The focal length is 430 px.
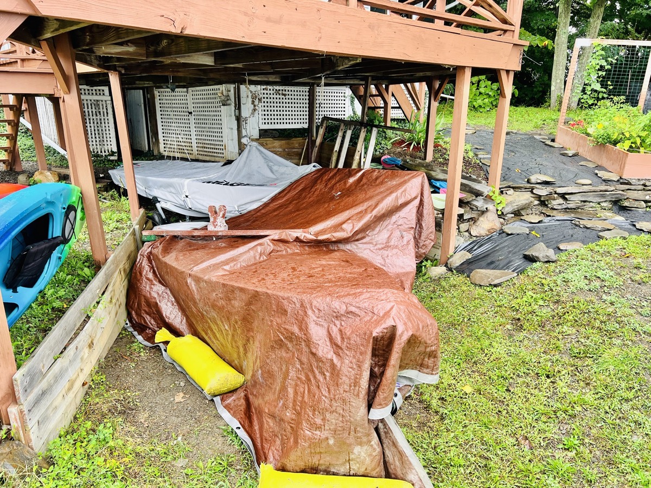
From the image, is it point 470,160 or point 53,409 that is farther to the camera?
point 470,160

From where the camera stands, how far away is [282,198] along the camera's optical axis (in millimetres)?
5680

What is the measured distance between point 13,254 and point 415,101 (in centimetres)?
977

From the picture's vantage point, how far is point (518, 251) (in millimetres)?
5191

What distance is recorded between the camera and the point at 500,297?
175 inches

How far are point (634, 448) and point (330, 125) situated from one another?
7.95m

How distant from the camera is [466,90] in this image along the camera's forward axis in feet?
15.6

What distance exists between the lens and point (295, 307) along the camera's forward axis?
271 centimetres

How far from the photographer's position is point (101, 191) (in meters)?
8.15

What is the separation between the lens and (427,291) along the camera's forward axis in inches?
188

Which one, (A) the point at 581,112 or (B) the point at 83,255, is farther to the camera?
(A) the point at 581,112

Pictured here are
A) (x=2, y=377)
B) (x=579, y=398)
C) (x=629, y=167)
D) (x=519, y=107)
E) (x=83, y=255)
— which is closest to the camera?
(x=2, y=377)

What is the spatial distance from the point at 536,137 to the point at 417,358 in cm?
829

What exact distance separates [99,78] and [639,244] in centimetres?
1032

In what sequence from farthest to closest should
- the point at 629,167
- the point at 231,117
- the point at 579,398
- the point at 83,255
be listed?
the point at 231,117
the point at 629,167
the point at 83,255
the point at 579,398

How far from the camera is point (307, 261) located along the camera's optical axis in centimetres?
355

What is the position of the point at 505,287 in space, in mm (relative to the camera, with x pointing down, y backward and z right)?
(466, -4609, 1950)

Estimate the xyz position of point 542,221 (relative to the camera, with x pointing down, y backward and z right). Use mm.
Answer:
(-314, -5938, 3018)

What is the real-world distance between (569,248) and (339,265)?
126 inches

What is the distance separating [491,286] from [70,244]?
164 inches

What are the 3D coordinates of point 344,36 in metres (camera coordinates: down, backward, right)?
(-1.65, -3.39, 0.15)

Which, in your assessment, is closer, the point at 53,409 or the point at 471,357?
the point at 53,409

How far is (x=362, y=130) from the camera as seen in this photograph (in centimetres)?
686
